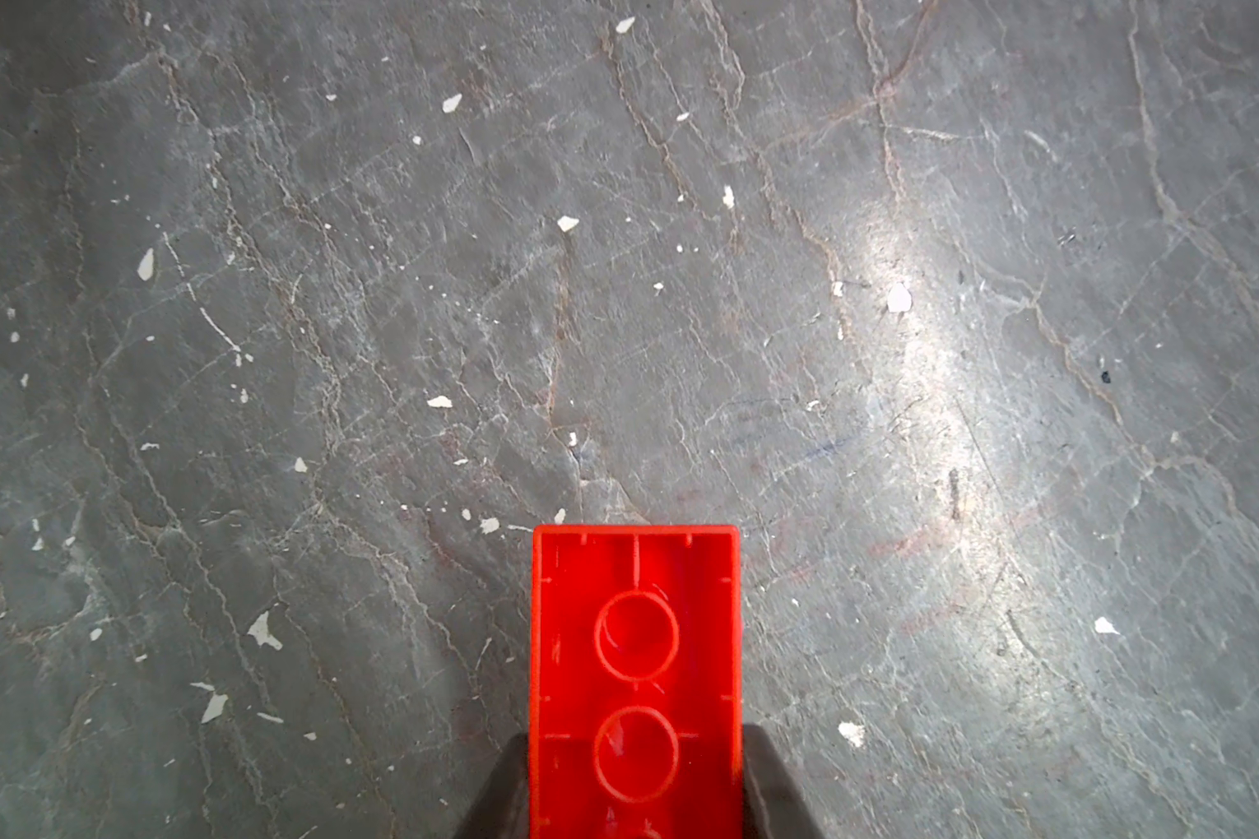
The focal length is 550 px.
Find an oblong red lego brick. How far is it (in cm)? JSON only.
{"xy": [634, 669], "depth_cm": 8.1}
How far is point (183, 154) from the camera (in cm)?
17.1
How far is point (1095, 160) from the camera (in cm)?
15.3
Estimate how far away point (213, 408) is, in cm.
16.5
